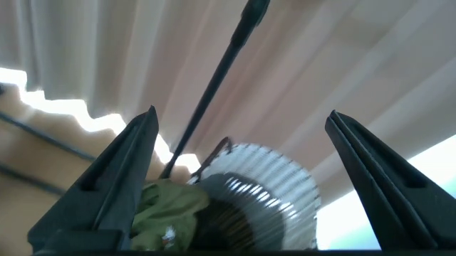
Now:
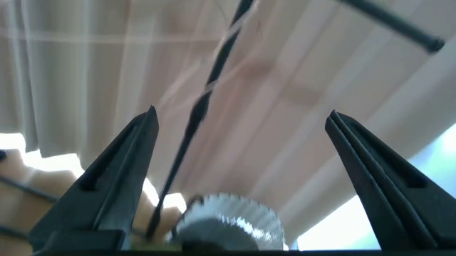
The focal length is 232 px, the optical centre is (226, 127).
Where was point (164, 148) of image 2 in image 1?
[182, 98]
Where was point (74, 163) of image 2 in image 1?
[80, 108]
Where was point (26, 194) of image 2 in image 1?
[24, 133]
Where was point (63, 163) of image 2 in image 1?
[67, 108]
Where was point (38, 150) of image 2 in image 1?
[41, 91]
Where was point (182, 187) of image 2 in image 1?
[196, 147]
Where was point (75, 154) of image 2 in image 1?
[82, 100]
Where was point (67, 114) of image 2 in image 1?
[73, 46]
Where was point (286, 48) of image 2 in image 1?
out of view
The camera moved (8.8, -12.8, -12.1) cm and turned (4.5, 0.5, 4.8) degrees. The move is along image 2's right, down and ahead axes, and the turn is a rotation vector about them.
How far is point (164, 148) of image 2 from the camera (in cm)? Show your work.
In image 1: (182, 98)
Lens distortion: small
Without the rotation = (182, 98) rotated by (-4.5, -0.5, -4.8) degrees = (179, 120)
Disparity in y = 120 - 148 = -28 px
Pixels from centre = 120 - 127 = -7 px
Depth = (focal length · move down - pixels from centre · move ahead) / disparity = (232 · (-12.8) - (-7) · (-12.1)) / (-28) = (-2969.6 - 84.7) / (-28) = -3054.3 / (-28) = 109.1 cm
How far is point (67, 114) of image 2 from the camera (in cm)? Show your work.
In image 1: (73, 46)
Lens distortion: small
Without the rotation = (73, 46) rotated by (-4.5, -0.5, -4.8) degrees = (68, 78)
Disparity in y = 78 - 114 = -36 px
Pixels from centre = 78 - 127 = -49 px
Depth = (focal length · move down - pixels from centre · move ahead) / disparity = (232 · (-12.8) - (-49) · (-12.1)) / (-36) = (-2969.6 - 592.9) / (-36) = -3562.5 / (-36) = 99.0 cm
